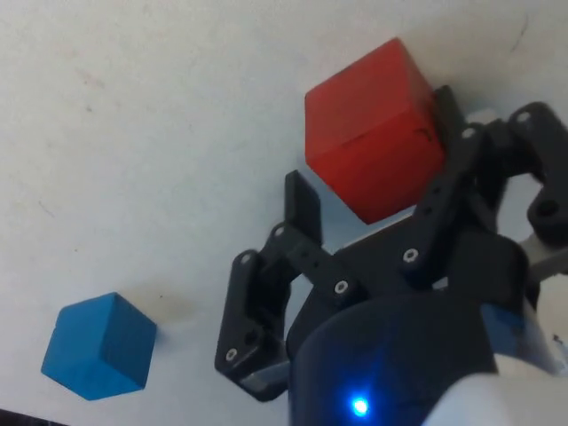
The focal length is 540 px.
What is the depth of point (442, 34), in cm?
23.0
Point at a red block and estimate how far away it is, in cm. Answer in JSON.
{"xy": [373, 143], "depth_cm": 20.9}
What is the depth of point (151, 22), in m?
0.228
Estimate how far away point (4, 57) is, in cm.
24.1
